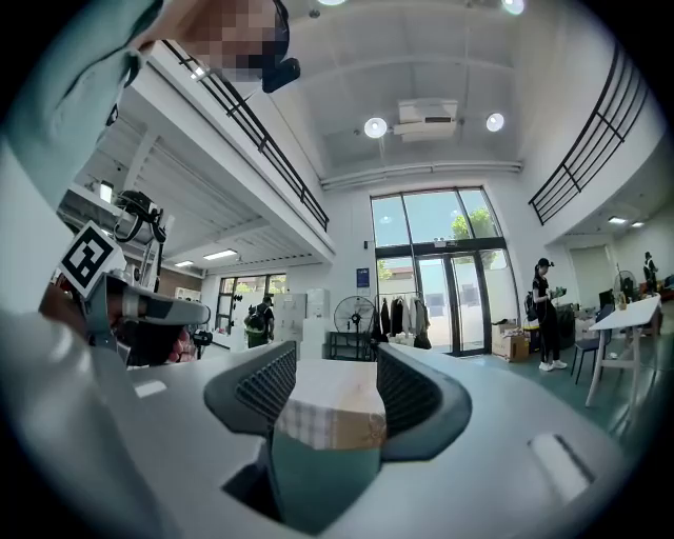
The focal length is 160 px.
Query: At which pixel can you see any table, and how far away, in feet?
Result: (331, 405), 1.6 feet
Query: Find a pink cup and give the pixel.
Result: I don't see the pink cup anywhere in the frame.
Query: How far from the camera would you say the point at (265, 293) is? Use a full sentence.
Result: Looking through the camera, the point at (265, 293) is about 14.9 feet away.
